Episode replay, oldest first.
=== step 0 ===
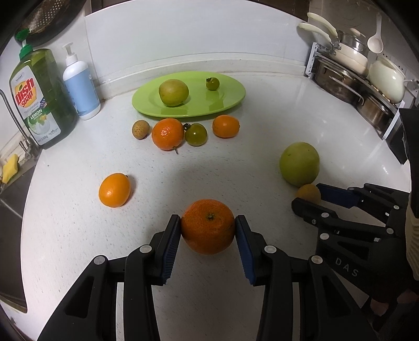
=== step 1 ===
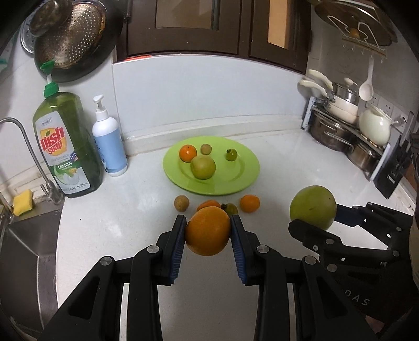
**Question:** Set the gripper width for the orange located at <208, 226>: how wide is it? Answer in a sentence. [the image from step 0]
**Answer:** I'd say 37 millimetres.

